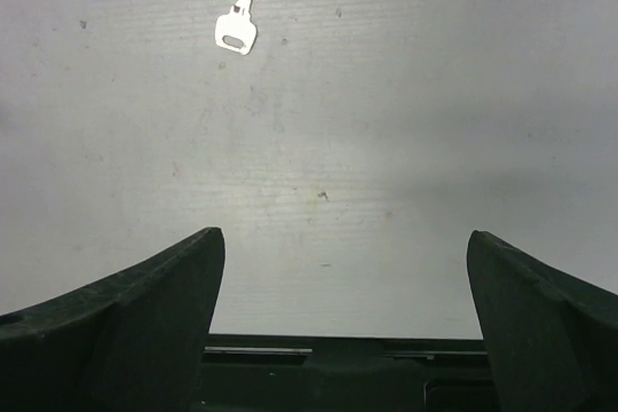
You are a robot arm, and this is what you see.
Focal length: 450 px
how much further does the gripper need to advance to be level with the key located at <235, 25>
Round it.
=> Around 17 cm forward.
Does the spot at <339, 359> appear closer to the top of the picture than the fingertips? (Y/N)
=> N.
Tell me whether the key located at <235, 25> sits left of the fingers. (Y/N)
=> Y.
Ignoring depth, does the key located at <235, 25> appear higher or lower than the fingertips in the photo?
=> In the photo, the key located at <235, 25> appears higher than the fingertips.
